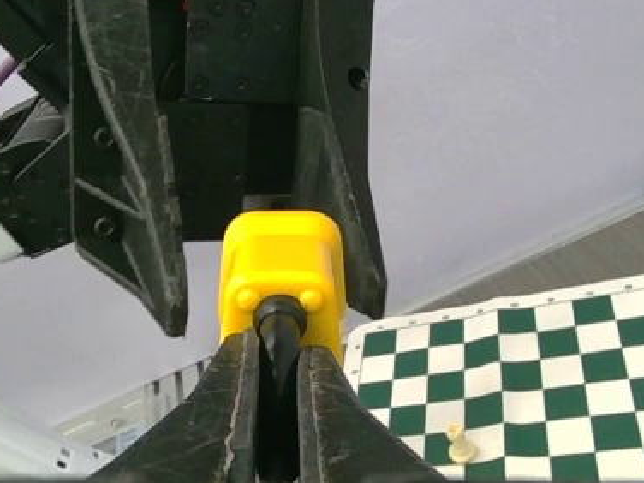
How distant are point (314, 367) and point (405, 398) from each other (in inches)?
25.04

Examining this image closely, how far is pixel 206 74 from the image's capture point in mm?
245

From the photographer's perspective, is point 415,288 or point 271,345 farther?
point 415,288

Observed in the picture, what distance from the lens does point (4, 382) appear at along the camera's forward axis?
85.3 cm

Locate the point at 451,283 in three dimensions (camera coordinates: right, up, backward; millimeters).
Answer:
(158, -52, -917)

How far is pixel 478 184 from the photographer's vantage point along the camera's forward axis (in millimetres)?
858

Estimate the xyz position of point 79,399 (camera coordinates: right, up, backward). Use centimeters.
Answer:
(-29.7, -19.4, -88.9)

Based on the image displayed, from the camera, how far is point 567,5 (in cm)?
77.4

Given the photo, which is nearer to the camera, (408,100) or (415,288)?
(408,100)

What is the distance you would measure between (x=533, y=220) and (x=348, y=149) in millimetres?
709

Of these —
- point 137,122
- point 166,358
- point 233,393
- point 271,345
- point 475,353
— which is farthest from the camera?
point 166,358

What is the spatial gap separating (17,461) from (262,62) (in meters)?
0.376

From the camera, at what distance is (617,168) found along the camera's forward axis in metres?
0.890

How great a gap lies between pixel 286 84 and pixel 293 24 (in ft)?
0.065

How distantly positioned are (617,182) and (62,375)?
27.67 inches

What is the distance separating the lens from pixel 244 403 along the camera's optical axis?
0.104 meters

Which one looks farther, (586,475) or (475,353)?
(475,353)

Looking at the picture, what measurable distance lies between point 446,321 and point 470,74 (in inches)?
10.32

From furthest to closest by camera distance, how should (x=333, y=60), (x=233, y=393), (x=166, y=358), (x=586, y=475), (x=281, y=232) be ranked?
(x=166, y=358), (x=586, y=475), (x=333, y=60), (x=281, y=232), (x=233, y=393)

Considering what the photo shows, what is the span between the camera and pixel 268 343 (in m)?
0.138

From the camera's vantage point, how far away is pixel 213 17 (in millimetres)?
242

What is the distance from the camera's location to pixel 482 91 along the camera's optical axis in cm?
80.1

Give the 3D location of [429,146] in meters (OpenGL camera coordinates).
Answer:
(0.116, 0.103, -0.820)
